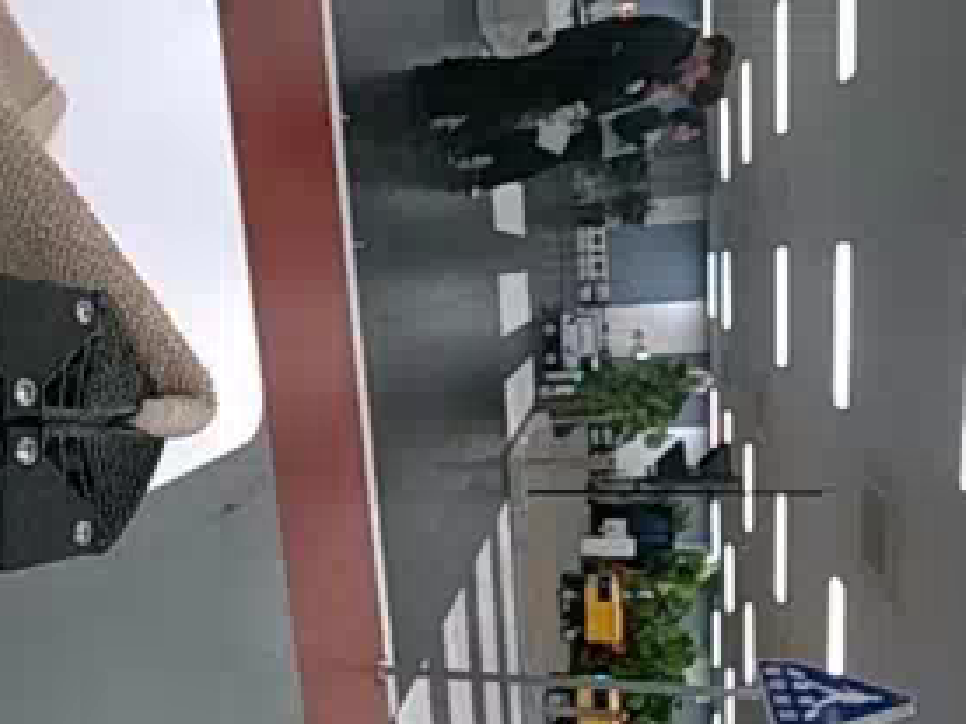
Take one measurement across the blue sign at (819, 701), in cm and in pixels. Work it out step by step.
Actual size ≈ 50.0 cm
Edges: (768, 701), (915, 701)
Apparent size = 915 - 768 = 147 px
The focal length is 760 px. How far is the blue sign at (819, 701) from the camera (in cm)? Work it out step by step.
Depth = focal length * actual size / apparent size = 760 * 50.0 / 147 = 258.5 cm
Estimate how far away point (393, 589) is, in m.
3.562
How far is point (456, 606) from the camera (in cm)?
468.5
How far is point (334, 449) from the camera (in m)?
2.928
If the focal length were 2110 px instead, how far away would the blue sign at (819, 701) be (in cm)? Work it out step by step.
Depth = focal length * actual size / apparent size = 2110 * 50.0 / 147 = 717.7 cm
